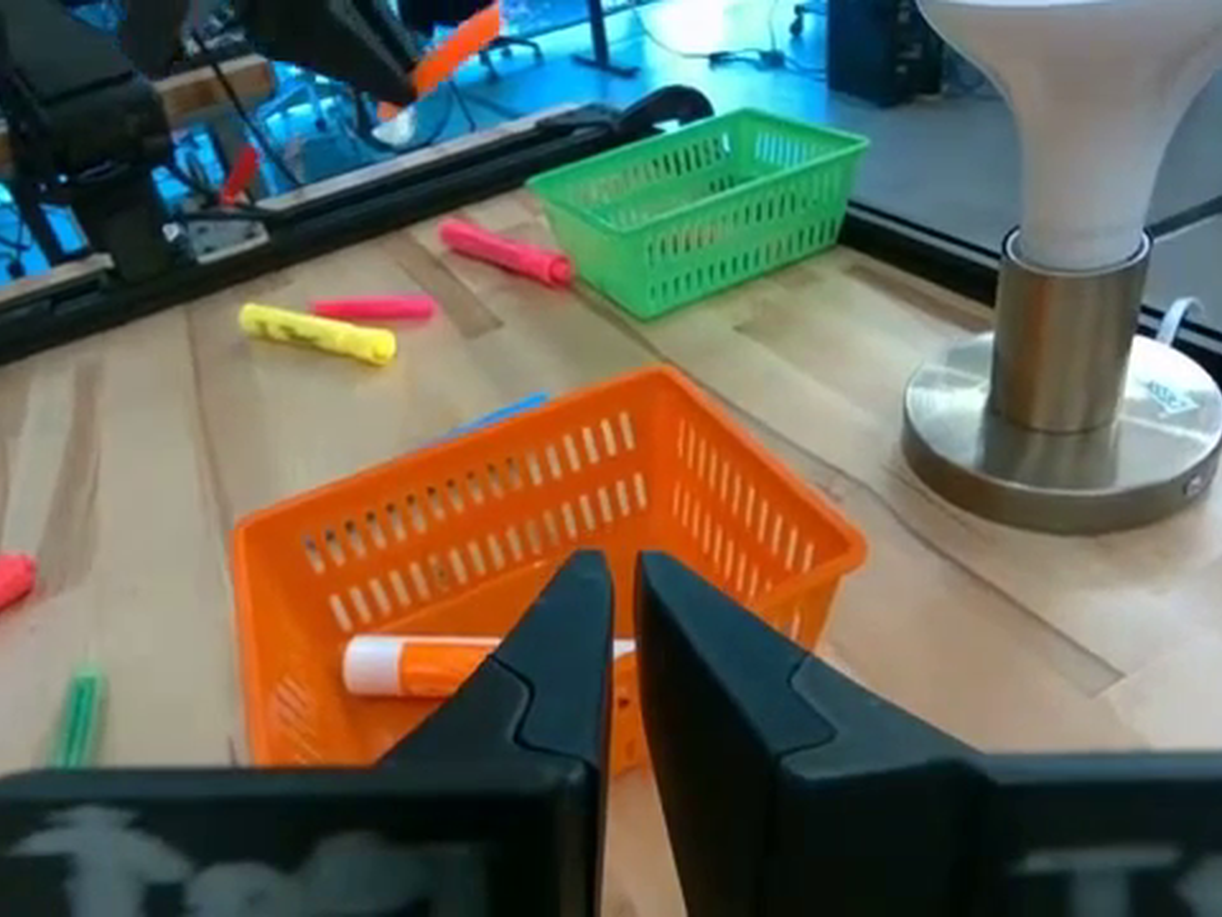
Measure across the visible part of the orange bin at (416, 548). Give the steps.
Real span: about 15.4 cm
Edges: (239, 636), (808, 486)
Span in pixels = sqrt((808 - 239)^2 + (636 - 486)^2) = 588 px
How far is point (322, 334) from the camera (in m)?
0.459
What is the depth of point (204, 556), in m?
0.340
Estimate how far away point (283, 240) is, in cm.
58.1
